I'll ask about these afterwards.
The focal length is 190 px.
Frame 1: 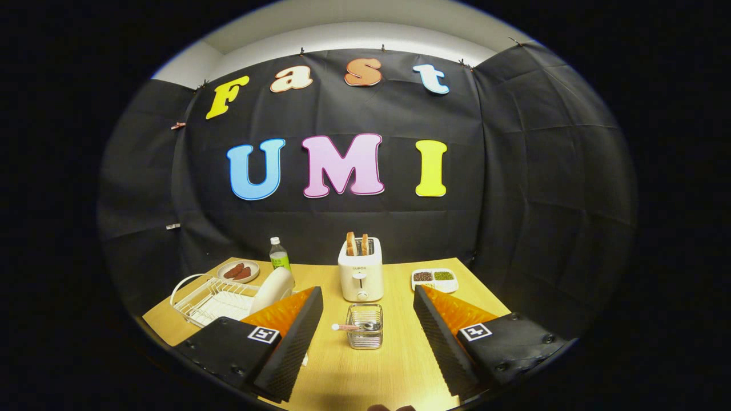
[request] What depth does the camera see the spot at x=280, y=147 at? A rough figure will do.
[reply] 71 centimetres
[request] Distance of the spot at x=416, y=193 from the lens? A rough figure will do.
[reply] 82 centimetres
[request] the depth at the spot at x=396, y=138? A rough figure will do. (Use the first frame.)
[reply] 76 centimetres
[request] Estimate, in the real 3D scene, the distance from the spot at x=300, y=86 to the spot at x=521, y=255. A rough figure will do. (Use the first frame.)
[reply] 145 centimetres
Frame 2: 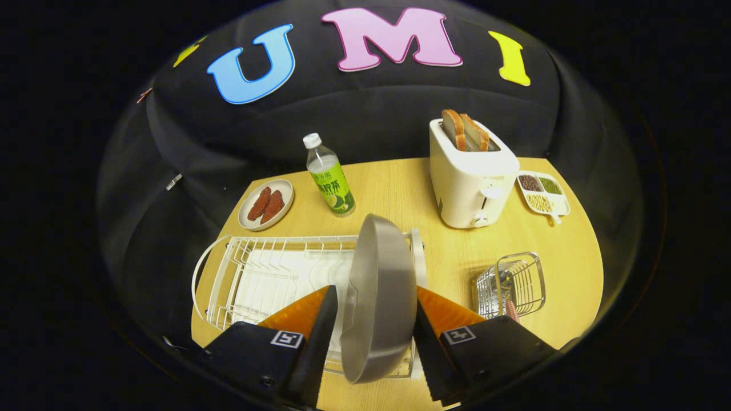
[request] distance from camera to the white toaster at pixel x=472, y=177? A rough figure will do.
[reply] 23 centimetres
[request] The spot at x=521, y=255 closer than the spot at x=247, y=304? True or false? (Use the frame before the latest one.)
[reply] false
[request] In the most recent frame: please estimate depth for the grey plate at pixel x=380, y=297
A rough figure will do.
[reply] 8 centimetres
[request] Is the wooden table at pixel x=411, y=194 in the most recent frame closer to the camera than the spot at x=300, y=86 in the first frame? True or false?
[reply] true
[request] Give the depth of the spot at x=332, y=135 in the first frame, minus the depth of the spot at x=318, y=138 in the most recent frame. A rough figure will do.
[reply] 45 centimetres
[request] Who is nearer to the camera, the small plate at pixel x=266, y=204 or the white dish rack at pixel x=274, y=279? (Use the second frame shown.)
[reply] the white dish rack
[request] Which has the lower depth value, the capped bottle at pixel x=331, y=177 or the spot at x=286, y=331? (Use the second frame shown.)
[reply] the spot at x=286, y=331
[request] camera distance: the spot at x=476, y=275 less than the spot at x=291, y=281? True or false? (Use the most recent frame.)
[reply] true
